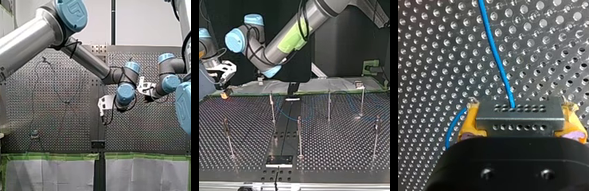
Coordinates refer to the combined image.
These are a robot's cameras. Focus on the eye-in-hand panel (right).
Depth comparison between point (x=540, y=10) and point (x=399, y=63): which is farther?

Point (x=399, y=63)

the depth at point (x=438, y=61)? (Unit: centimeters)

36.8 cm

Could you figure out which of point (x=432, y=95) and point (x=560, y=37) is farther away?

Point (x=432, y=95)

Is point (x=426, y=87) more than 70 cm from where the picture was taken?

No

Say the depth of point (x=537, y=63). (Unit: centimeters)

31.0 cm

